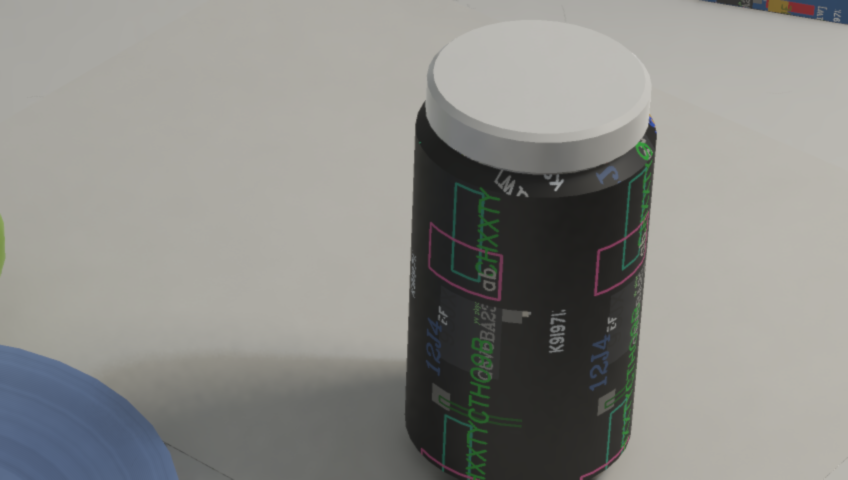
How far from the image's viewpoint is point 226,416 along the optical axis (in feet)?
3.58

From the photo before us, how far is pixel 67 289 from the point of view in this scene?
3.768 ft

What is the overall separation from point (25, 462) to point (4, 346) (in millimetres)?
47

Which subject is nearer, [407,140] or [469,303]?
[469,303]

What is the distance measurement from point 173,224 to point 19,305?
7.3 centimetres

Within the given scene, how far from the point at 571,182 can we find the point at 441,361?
0.08m

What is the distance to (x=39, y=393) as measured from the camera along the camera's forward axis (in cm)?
107.4

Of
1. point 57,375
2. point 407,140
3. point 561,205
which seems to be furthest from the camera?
point 407,140

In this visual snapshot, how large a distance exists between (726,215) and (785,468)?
147mm

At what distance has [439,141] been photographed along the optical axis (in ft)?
3.30

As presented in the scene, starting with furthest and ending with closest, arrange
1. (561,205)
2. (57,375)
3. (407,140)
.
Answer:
(407,140), (57,375), (561,205)

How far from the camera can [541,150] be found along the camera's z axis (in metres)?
0.98

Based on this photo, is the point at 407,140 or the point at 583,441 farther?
the point at 407,140

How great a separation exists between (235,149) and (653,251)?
16.5 centimetres

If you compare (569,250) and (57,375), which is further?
(57,375)

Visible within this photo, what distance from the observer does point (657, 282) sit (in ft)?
3.82

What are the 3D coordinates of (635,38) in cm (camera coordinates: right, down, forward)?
(8.5, -8.1, 130.0)

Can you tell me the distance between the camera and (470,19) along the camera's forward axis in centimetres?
130.7

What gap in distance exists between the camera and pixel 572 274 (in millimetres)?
1007

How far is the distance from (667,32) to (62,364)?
1.107 feet

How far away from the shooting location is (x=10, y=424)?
1.07m

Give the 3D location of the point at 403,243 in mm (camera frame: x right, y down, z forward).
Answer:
(-7, 1, 1178)

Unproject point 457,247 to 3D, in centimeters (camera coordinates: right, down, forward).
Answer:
(1.0, 0.2, 101.0)
